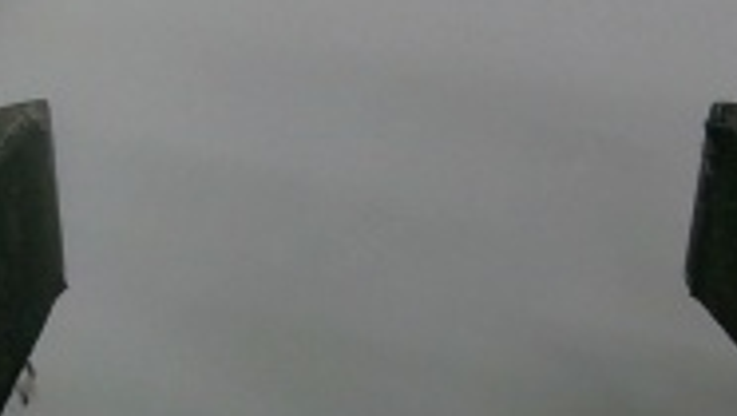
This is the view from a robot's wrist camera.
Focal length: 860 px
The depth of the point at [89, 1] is 16.0 cm.
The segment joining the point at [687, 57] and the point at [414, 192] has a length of 5.2 cm.
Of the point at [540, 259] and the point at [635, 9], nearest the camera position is the point at [540, 259].
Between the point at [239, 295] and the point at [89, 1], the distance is 7.2 cm.
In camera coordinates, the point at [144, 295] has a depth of 12.6 cm.
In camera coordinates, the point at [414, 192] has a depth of 13.3 cm.
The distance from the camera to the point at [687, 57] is 14.4 cm.
